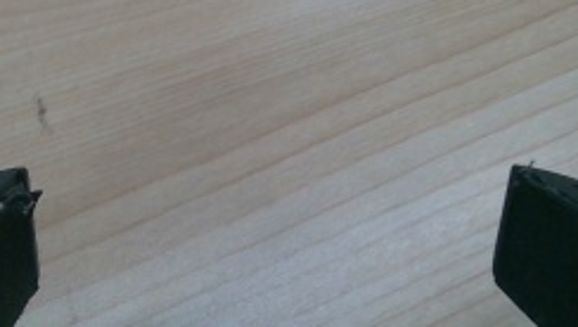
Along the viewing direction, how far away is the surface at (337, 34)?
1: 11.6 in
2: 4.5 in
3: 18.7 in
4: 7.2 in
4
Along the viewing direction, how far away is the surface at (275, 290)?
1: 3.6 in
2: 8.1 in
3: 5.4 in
3
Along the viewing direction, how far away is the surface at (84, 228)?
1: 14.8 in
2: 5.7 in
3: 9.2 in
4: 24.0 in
2
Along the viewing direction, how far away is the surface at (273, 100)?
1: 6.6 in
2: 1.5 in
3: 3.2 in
1
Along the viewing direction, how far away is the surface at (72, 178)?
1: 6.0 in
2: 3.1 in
1
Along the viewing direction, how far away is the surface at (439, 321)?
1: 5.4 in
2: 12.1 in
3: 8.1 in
1
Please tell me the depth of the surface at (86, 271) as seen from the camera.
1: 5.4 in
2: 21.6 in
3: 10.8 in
1
